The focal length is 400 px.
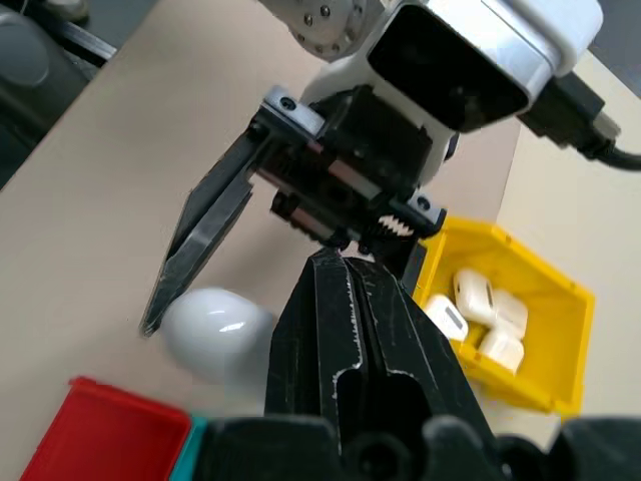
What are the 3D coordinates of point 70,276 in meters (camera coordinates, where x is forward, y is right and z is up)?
(0.247, -0.154, -0.023)

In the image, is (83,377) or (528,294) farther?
(528,294)

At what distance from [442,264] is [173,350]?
0.985 ft

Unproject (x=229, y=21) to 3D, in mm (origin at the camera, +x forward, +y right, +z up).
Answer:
(332, -72, 184)

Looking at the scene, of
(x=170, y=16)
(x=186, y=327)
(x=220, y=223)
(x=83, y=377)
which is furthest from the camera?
(x=170, y=16)

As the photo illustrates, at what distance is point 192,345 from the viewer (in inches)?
3.42

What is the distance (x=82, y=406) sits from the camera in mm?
232

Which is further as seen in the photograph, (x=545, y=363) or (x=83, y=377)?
(x=545, y=363)

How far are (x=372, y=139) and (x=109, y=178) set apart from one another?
211 millimetres

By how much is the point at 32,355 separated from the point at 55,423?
42 millimetres

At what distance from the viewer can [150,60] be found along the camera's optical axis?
0.299 metres

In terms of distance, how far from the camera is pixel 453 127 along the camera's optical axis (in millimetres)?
131

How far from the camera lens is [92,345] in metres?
0.243

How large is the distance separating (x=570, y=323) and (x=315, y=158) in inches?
13.34

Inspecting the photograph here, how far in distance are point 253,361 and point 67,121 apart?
25.7cm

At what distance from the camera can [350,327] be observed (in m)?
0.064

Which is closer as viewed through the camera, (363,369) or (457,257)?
(363,369)

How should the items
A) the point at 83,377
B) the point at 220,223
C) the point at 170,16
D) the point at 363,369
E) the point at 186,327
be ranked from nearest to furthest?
1. the point at 363,369
2. the point at 186,327
3. the point at 220,223
4. the point at 83,377
5. the point at 170,16

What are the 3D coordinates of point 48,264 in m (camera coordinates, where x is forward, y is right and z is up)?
(0.244, -0.166, -0.015)

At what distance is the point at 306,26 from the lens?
0.228 meters

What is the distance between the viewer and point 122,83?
11.29 inches

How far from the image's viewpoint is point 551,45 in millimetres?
101

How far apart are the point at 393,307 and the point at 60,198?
260 millimetres
